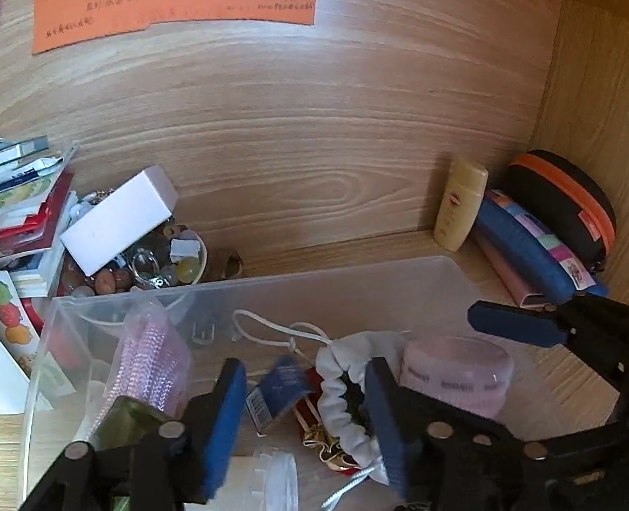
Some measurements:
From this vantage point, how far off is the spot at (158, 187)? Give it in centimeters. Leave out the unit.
18.4
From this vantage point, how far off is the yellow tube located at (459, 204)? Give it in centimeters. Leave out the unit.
32.8
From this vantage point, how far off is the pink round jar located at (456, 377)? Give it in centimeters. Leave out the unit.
13.6
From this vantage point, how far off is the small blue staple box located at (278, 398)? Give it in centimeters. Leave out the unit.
16.8
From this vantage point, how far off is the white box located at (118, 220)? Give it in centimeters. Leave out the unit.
17.4
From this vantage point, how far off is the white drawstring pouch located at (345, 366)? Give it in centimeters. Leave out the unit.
15.4
